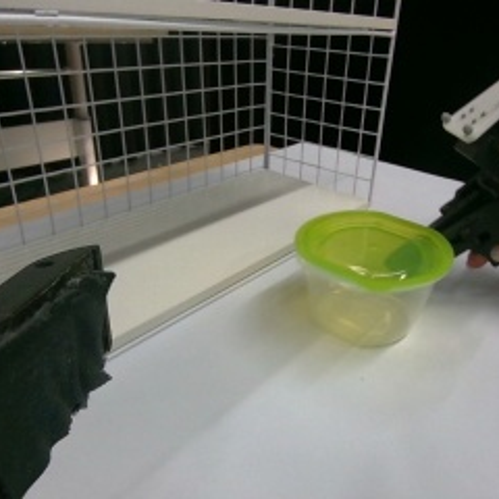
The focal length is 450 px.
- How wide is the container at <375, 258>, for grasping purposes?
- roughly 0.097 m
- What's the camera depth reading for the container at <375, 258>?
- roughly 0.351 m
